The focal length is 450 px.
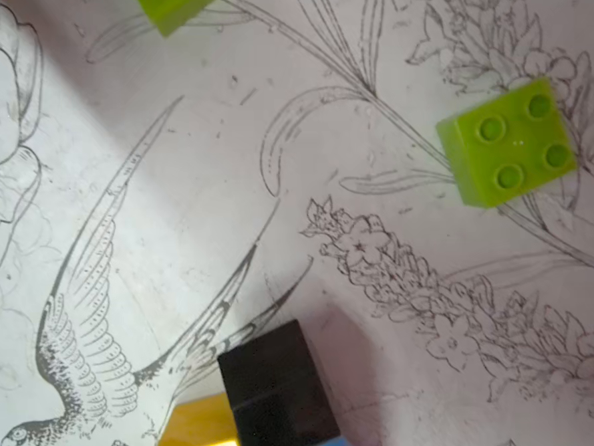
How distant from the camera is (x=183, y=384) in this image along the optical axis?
0.601 feet

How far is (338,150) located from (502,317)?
89mm

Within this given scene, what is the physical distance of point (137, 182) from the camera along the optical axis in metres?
0.175

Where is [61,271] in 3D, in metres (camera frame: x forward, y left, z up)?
(0.176, 0.099, -0.019)

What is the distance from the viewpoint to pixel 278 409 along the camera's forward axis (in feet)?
0.469

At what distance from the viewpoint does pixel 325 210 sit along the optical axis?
0.180 m

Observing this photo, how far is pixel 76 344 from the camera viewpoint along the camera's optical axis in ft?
0.588

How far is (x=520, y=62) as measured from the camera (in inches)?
7.05

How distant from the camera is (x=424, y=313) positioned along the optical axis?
186mm

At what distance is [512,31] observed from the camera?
0.178 metres

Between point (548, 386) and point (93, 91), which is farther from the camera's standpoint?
point (548, 386)

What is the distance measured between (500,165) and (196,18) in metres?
0.119

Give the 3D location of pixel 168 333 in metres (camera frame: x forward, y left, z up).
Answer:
(0.181, 0.055, -0.043)

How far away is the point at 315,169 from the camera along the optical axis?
0.178 meters

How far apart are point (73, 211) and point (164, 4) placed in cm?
8.2

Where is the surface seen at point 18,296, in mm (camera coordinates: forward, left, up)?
(176, 118, -29)

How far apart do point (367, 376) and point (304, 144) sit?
0.091 m

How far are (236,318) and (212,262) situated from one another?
24 millimetres

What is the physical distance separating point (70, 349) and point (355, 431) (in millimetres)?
125
